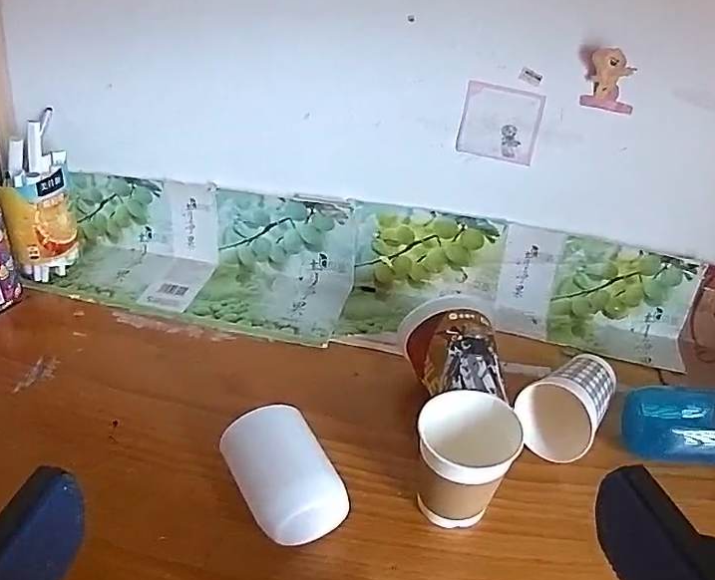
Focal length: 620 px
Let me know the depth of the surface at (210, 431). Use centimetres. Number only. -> 48.3
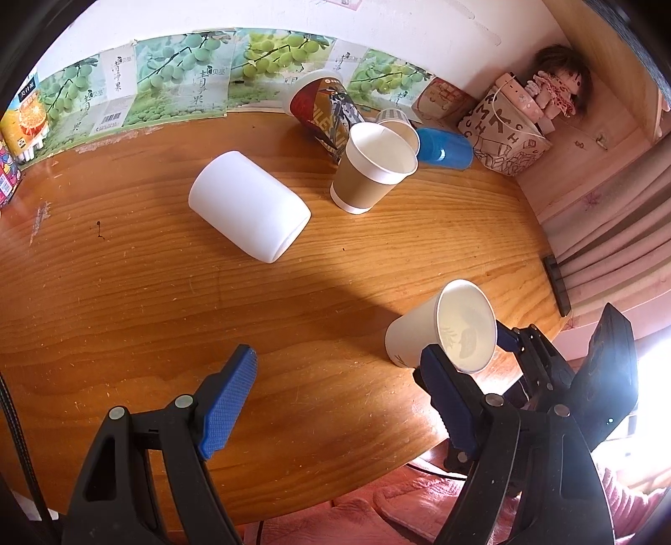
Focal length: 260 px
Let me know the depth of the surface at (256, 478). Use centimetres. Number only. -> 15.2
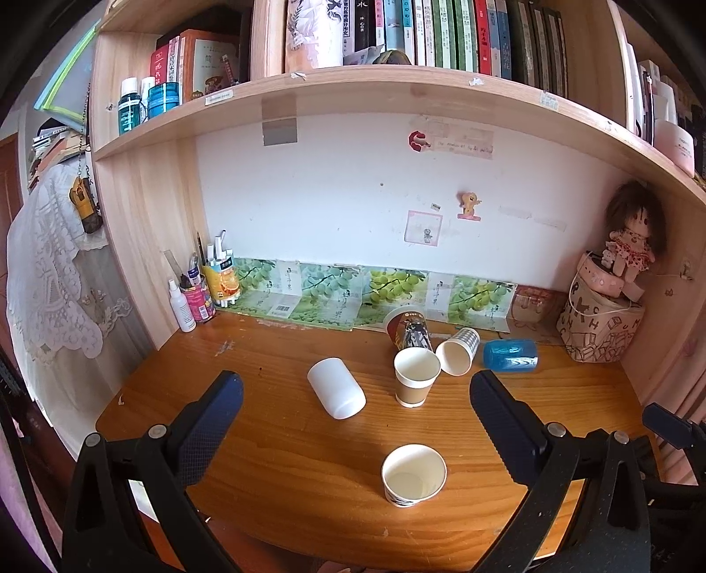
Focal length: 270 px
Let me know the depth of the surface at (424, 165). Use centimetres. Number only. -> 47.3
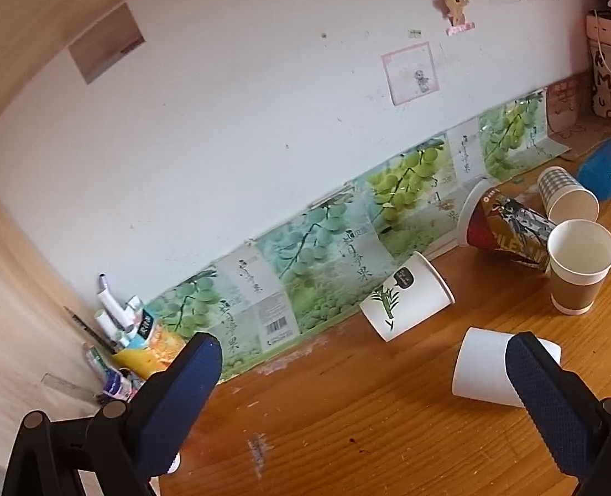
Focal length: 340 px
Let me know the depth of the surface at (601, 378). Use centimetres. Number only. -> 20.9
